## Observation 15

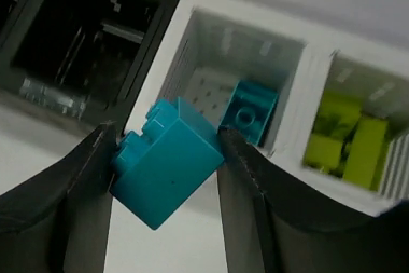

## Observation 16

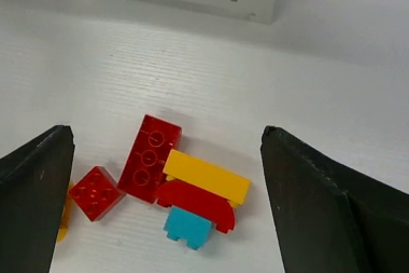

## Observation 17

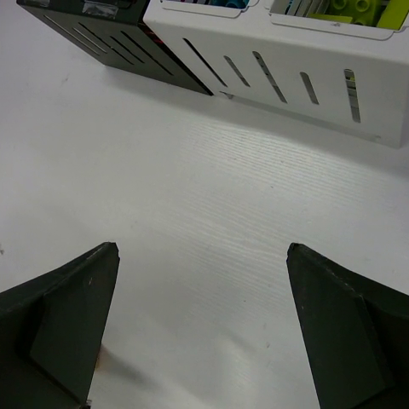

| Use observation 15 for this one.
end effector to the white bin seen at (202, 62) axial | 163 mm |
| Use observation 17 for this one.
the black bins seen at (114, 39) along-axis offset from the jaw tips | 244 mm |
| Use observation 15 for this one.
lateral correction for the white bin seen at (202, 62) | right |
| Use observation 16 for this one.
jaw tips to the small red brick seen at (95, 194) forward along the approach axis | 67 mm |
